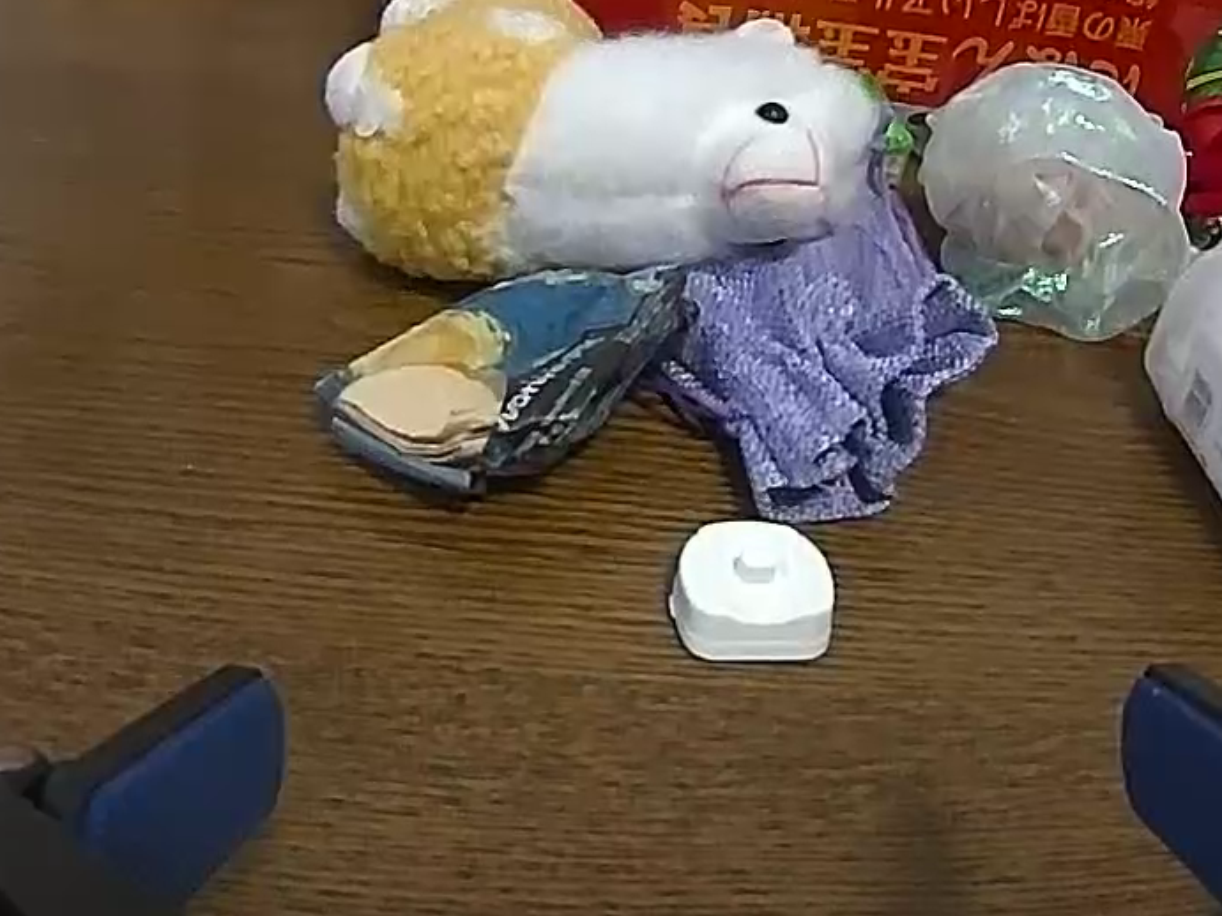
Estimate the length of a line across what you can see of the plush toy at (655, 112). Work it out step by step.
Physical size ≈ 11.7 cm
Edge pixels: (340, 131), (877, 99)
Apparent size = sqrt((877 - 340)^2 + (131 - 99)^2) = 538 px
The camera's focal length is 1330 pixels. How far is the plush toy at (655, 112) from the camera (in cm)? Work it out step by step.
Distance = focal length * physical size / apparent size = 1330 * 11.7 / 538 = 28.9 cm
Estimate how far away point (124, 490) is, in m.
0.233
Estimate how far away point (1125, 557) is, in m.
0.259
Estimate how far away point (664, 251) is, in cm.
27.6
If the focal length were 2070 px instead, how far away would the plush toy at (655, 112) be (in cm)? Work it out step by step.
Distance = focal length * physical size / apparent size = 2070 * 11.7 / 538 = 45.0 cm
